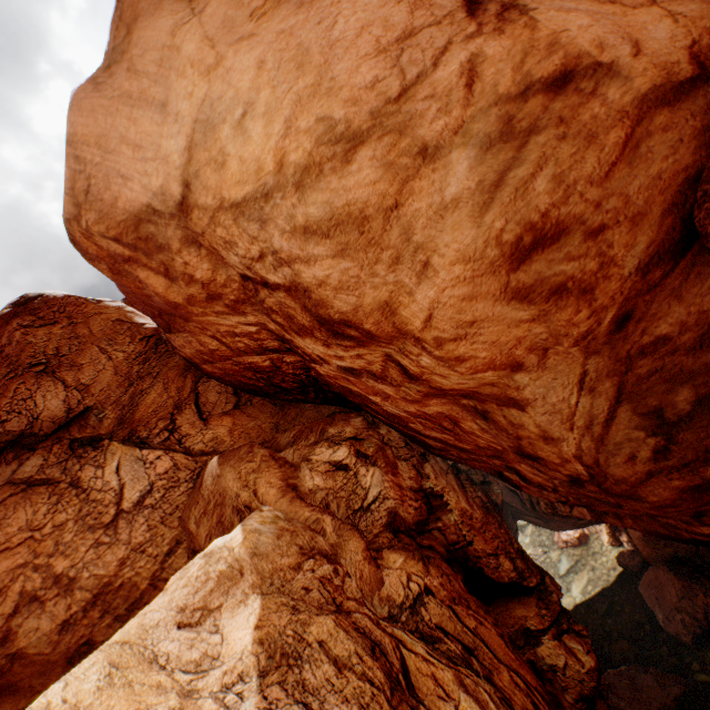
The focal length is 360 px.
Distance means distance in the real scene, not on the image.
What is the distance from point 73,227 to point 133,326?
1083 centimetres

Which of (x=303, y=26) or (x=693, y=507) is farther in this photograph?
(x=693, y=507)

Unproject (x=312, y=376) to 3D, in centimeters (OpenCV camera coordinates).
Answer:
(-180, 91, 1496)

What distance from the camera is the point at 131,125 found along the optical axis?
334 inches

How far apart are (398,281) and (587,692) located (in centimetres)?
1346

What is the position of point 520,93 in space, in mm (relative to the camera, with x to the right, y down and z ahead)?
(3033, -4778, 6492)

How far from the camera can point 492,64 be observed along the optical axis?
641 cm

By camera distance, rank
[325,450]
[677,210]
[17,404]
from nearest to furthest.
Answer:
[677,210], [325,450], [17,404]

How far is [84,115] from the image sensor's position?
877cm

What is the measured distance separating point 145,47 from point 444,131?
7167 mm

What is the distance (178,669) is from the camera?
260 inches

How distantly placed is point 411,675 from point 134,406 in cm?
1523

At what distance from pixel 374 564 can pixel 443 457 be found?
18.7ft

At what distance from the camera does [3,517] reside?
12047mm

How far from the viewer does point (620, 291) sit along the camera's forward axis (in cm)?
697

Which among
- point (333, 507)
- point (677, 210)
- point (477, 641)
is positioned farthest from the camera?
point (333, 507)

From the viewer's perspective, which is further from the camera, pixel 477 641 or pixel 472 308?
pixel 477 641

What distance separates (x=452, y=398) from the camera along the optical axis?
9820mm

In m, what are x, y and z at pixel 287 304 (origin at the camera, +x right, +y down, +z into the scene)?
(-1.80, -1.35, 9.52)

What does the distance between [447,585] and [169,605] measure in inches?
284

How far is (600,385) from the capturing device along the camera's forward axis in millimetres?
7789

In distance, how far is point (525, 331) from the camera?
7484 millimetres
